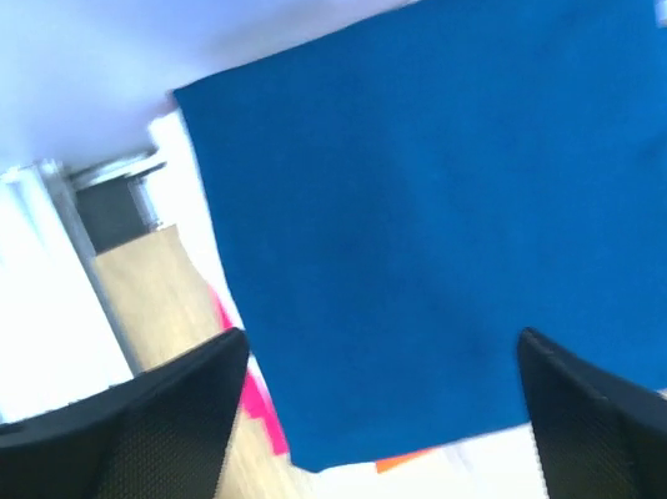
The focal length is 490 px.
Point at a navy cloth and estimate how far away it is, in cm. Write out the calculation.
Pixel: (462, 170)
Opposite edges: (415, 4), (517, 366)
Size in the image = √((517 − 415)² + (366 − 4)²) = 376 px
Physical size ≈ 18.0 cm
Distance = focal length × physical size ÷ size in the image = 490 × 18.0 ÷ 376 = 23.5 cm
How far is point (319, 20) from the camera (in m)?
0.254
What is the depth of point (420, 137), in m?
0.233
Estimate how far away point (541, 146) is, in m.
0.237
